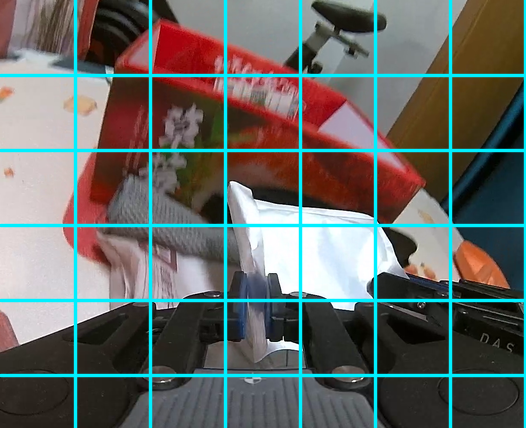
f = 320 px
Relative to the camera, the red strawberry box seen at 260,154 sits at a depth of 0.251 m.
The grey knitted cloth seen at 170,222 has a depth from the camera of 0.219 m.
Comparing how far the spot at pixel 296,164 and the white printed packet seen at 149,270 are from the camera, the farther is the spot at pixel 296,164.
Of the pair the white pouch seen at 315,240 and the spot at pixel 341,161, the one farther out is the spot at pixel 341,161.
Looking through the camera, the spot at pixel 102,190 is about 0.251 m away.
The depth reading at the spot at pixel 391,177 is 0.287 m.
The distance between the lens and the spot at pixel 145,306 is 0.093 m.
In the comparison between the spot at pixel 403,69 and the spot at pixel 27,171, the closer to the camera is the spot at pixel 27,171.
